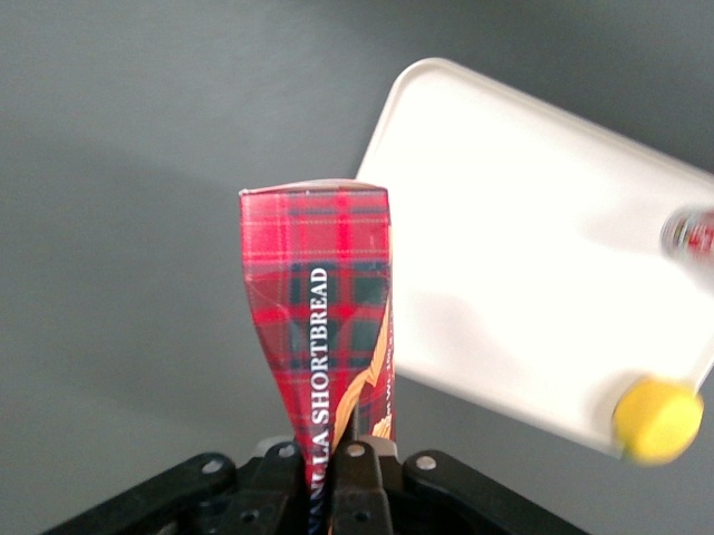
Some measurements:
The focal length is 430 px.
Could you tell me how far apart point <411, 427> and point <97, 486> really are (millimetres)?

Around 329 millimetres.

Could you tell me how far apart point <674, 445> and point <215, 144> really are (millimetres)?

Around 492 millimetres.

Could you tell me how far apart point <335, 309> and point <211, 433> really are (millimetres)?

Around 382 millimetres.

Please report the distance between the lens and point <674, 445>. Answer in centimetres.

Depth: 39 centimetres.

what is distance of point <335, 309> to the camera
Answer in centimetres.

Depth: 11 centimetres.

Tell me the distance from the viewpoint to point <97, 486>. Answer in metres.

Its depth is about 0.44 metres.

